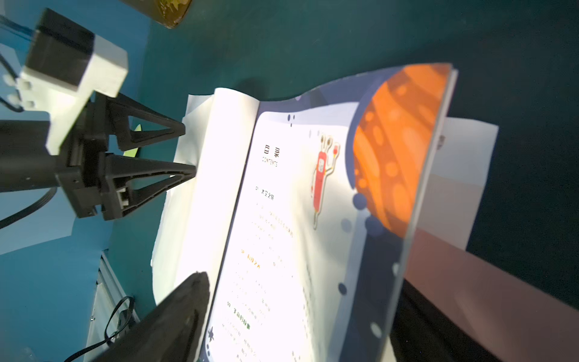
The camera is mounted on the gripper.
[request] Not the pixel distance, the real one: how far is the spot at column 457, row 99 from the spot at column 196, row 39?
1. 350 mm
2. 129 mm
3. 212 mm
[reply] 1
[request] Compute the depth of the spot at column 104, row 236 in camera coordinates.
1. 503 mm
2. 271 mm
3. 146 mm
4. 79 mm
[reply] 1
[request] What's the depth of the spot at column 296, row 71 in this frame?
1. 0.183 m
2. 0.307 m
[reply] 1
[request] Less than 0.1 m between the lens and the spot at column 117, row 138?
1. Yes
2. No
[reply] 2
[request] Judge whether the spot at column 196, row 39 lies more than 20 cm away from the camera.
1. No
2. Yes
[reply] 2
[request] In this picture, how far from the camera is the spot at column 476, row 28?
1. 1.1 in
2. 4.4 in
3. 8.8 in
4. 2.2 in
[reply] 2
